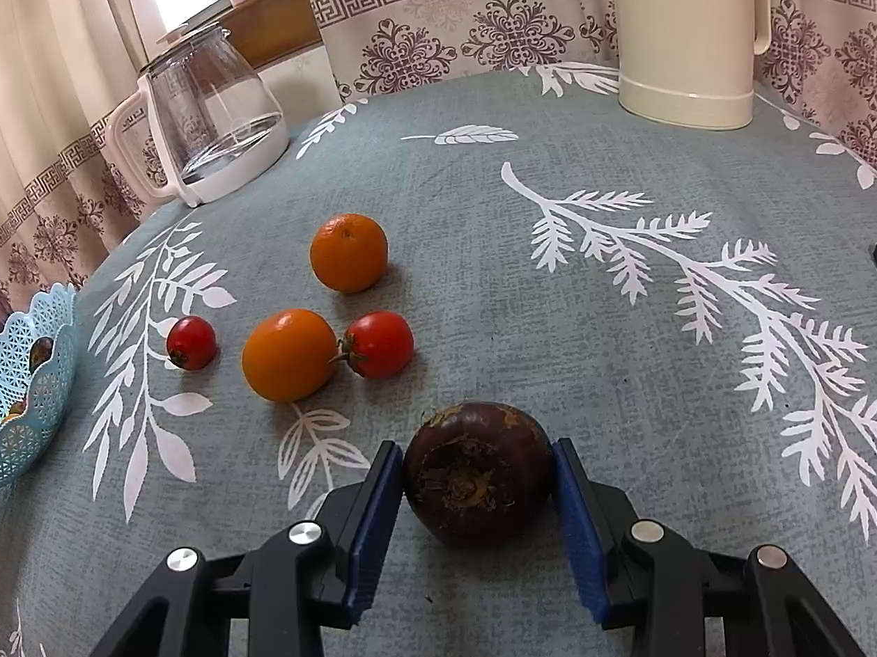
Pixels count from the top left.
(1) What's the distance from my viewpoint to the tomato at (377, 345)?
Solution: approximately 159 mm
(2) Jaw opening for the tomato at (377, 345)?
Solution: approximately 28 mm
